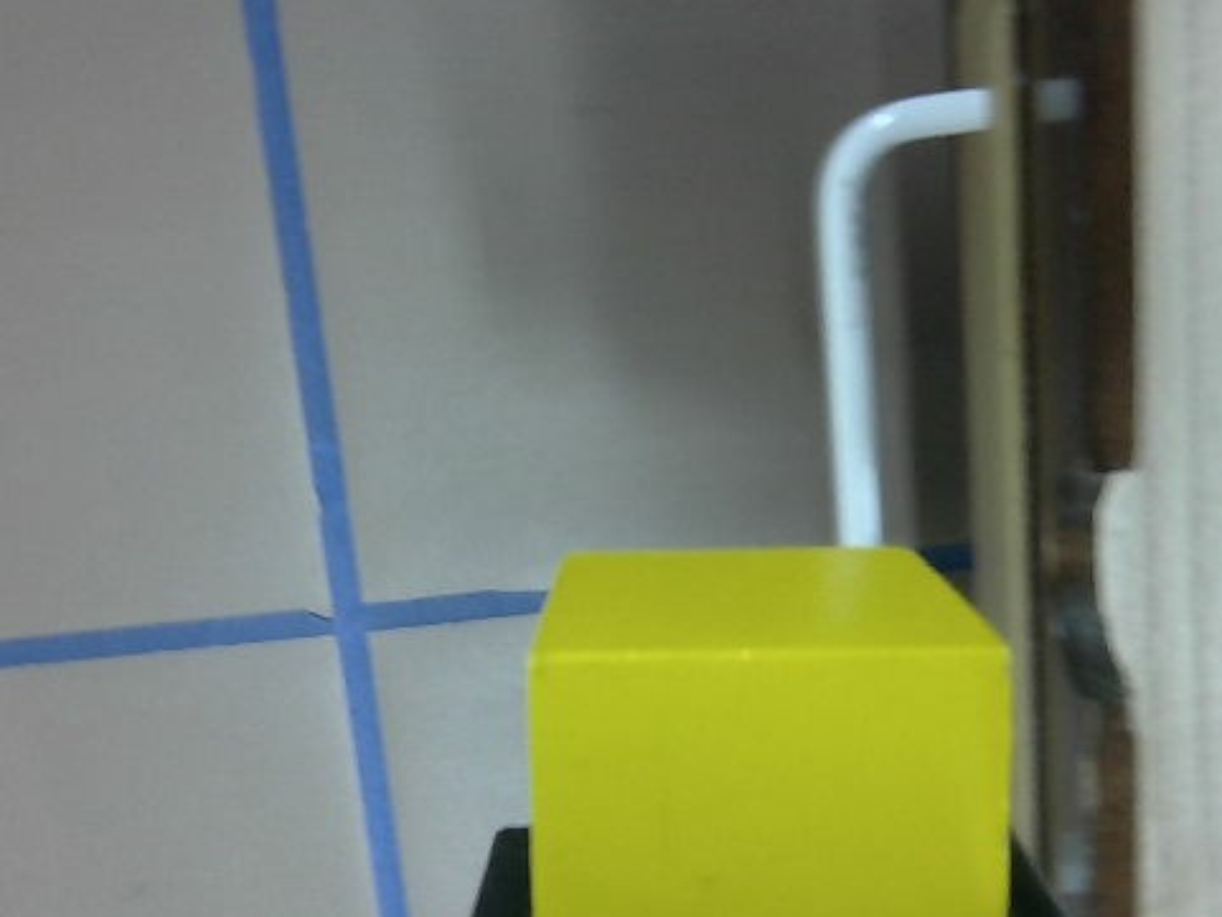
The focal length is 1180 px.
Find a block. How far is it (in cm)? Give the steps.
Location: (771, 727)
Edges: (534, 809), (1007, 809)
Size in the image = 1007 - 534 = 473 px
Real size ≈ 5.0 cm
Depth = focal length * real size / size in the image = 1180 * 5.0 / 473 = 12.5 cm
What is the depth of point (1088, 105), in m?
0.180
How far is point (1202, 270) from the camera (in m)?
0.256
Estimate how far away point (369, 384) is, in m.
0.375
